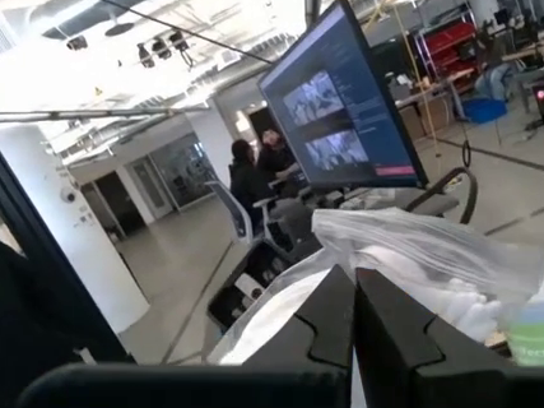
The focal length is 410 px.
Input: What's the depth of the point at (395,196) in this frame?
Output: Somewhere near 1249 mm.
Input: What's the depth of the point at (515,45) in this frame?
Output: Somewhere near 4793 mm.
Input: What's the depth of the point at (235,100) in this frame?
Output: Somewhere near 5599 mm.
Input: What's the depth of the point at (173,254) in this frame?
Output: Somewhere near 5335 mm.
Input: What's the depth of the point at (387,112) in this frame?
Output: Somewhere near 849 mm.
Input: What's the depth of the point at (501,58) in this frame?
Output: Somewhere near 4829 mm.
